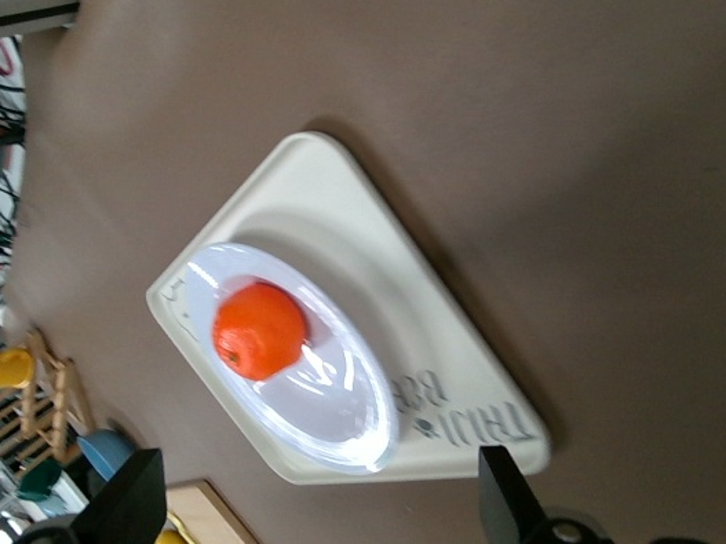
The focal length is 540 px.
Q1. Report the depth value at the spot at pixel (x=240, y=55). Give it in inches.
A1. 13.1 in

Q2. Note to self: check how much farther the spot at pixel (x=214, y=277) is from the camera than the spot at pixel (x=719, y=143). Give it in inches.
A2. 11.0 in

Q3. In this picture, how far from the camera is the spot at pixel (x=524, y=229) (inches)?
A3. 10.9 in

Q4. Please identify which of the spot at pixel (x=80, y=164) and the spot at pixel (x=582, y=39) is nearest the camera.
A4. the spot at pixel (x=582, y=39)

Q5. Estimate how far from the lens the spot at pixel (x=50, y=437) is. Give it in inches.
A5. 43.1 in

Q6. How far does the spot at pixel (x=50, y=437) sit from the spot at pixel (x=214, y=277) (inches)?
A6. 34.0 in

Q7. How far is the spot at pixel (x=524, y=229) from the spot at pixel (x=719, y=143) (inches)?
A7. 3.7 in

